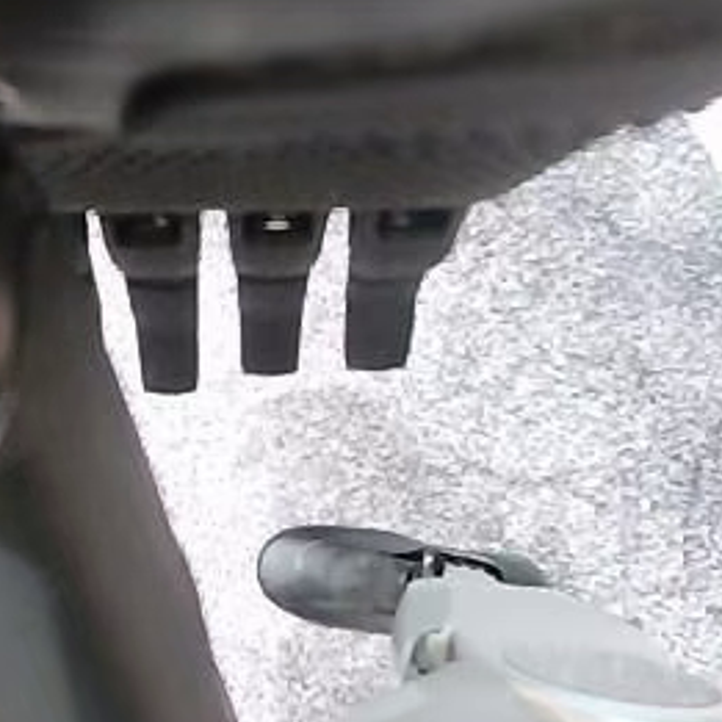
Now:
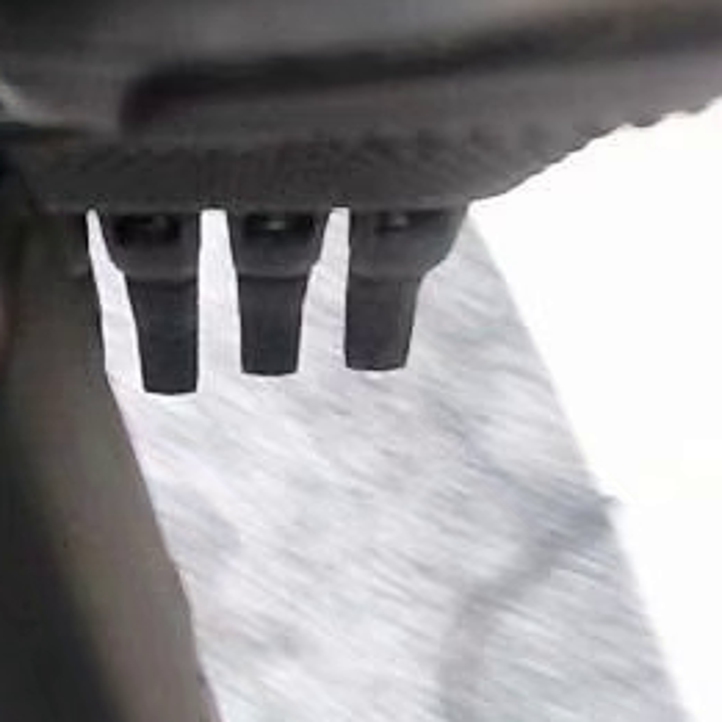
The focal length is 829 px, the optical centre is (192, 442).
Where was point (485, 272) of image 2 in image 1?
hidden
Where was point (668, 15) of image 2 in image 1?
on the gripper
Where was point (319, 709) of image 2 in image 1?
[512, 502]
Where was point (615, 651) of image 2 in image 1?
out of view
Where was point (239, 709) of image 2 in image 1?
[439, 520]
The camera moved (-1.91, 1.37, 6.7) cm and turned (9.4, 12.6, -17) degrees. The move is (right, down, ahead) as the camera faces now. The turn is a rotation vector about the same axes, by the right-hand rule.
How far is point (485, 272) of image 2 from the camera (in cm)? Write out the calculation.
In image 1: hidden, so can't triangulate
Depth by eye ≈ 60.3 cm
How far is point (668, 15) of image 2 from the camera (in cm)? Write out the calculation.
In image 1: it moves with the camera, so can't triangulate
Depth by eye ≈ 4.6 cm
